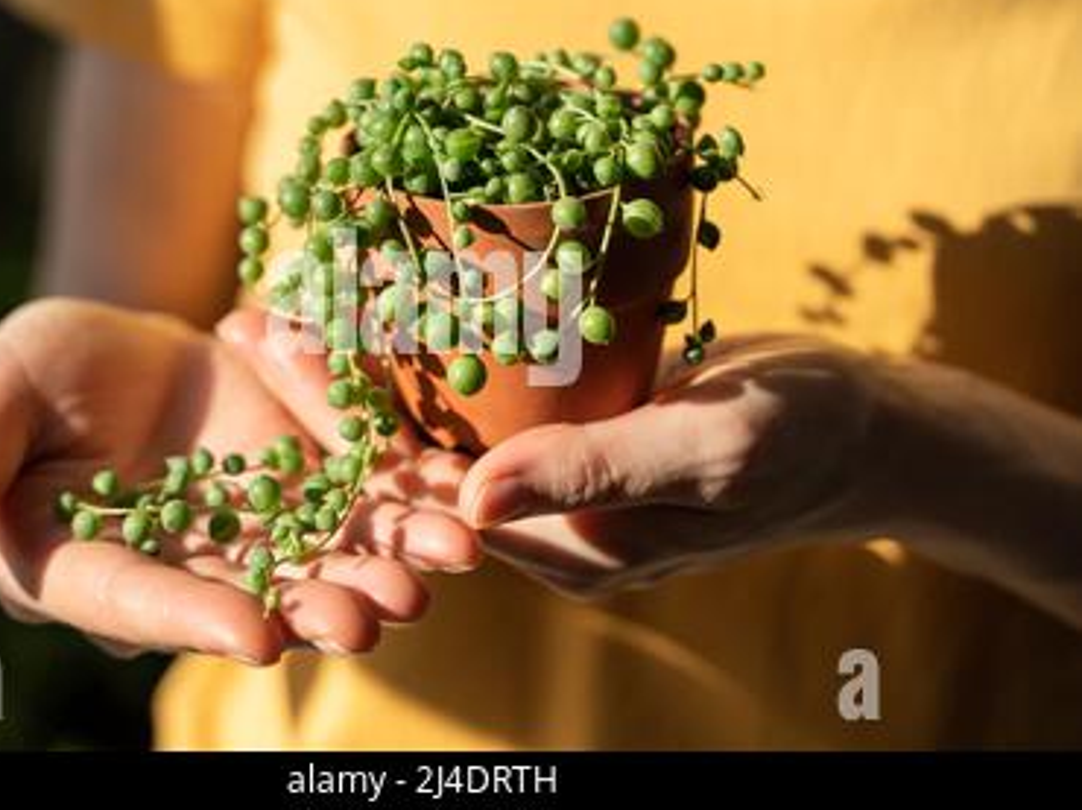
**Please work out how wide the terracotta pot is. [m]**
approximately 0.089m

